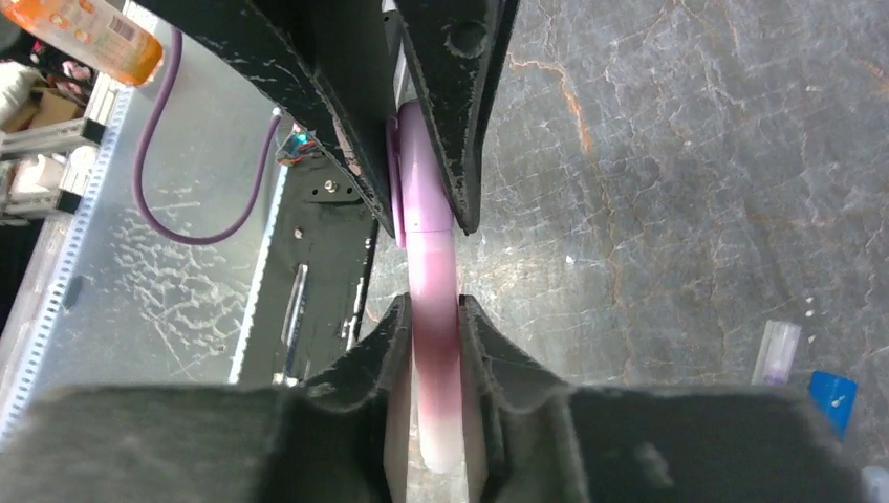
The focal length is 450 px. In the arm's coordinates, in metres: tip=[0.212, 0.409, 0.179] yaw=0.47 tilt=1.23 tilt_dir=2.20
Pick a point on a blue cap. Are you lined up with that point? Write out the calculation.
Blue cap: pixel (831, 388)
Going straight down, the gripper lands at: (437, 303)
Offset right in the picture ≈ 0.139 m
Offset up in the picture ≈ -0.026 m
Picture right, in the arm's axes = (cos(yaw), sin(yaw)) = (cos(0.47), sin(0.47)) = (0.892, 0.453)
Picture up, in the arm's axes = (-sin(yaw), cos(yaw)) = (-0.453, 0.892)
Move = offset right * picture right + offset up * picture up = 0.139 * (0.892, 0.453) + (-0.026) * (-0.453, 0.892) = (0.136, 0.040) m
New position = tip + move = (0.212, 0.409) + (0.136, 0.040) = (0.348, 0.449) m
Length of the move = sqrt(0.136^2 + 0.040^2) = 0.142 m
Lined up (within 0.02 m)? 0.142 >= 0.02, so no
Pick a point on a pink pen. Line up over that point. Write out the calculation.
Pink pen: pixel (420, 209)
Going straight down, the gripper lands at: (437, 303)
Offset right in the picture ≈ 0.005 m (measured in the arm's xy plane; from this camera angle, the point appears left of the landing spot)
Offset up in the picture ≈ 0.023 m
Picture right, in the arm's axes = (cos(yaw), sin(yaw)) = (cos(0.47), sin(0.47)) = (0.892, 0.453)
Picture up, in the arm's axes = (-sin(yaw), cos(yaw)) = (-0.453, 0.892)
Move = offset right * picture right + offset up * picture up = 0.005 * (0.892, 0.453) + 0.023 * (-0.453, 0.892) = (-0.006, 0.023) m
New position = tip + move = (0.212, 0.409) + (-0.006, 0.023) = (0.206, 0.432) m
Length of the move = sqrt((-0.006)^2 + 0.023^2) = 0.024 m
Lined up already (within 0.02 m)? 0.024 >= 0.02, so no
